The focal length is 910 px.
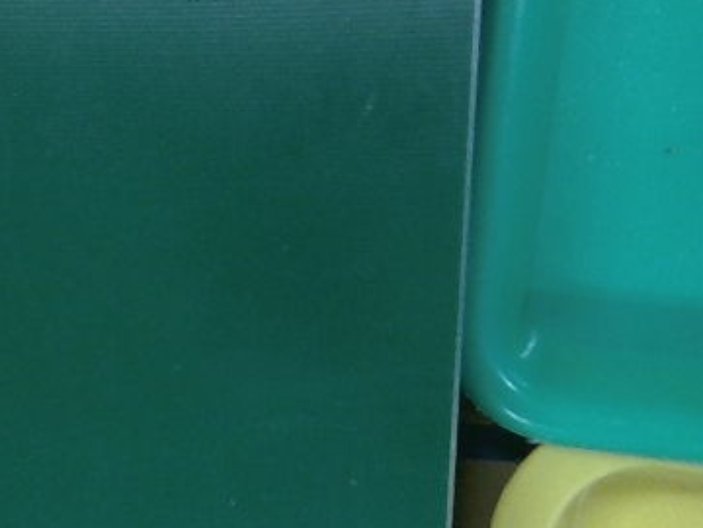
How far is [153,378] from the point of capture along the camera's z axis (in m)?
0.182

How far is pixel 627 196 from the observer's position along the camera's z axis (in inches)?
9.23

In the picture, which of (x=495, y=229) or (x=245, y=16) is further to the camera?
(x=495, y=229)

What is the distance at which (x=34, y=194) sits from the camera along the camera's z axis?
18.0cm

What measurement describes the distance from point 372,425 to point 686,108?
0.116 m

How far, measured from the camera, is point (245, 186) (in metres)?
0.177

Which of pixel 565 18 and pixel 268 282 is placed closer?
pixel 268 282

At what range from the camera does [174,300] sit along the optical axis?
0.180m

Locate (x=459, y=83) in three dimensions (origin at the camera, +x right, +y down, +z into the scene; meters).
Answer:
(0.020, -0.033, 0.173)

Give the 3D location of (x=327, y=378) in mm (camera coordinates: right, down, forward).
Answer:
(-5, 23, 179)

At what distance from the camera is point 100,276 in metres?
0.181

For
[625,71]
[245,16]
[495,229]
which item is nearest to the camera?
[245,16]

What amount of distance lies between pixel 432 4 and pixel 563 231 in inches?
3.30

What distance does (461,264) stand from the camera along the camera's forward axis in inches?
6.95

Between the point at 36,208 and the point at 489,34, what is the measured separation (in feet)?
0.347

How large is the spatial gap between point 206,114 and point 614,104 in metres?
0.108

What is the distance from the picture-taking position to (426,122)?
174 millimetres

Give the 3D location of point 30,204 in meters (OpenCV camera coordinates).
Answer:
(-0.065, -0.012, 0.181)

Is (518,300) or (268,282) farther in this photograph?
(518,300)

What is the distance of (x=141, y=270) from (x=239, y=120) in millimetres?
35

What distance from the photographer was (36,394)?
0.184 meters

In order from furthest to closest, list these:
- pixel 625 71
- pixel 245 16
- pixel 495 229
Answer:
pixel 625 71, pixel 495 229, pixel 245 16

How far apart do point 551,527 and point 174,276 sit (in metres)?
0.110
